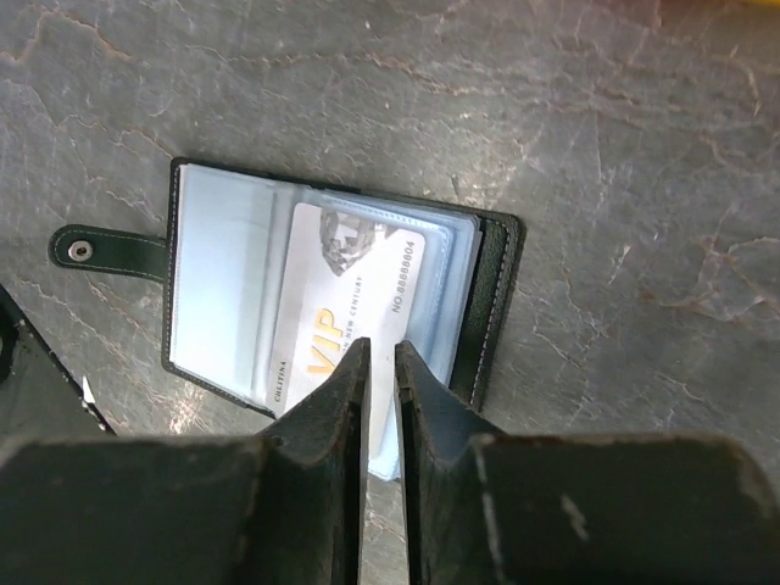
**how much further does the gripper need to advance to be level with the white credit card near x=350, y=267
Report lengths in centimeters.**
3.6cm

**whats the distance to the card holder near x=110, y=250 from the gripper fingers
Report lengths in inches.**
5.8in

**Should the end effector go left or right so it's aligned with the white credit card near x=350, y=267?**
Left

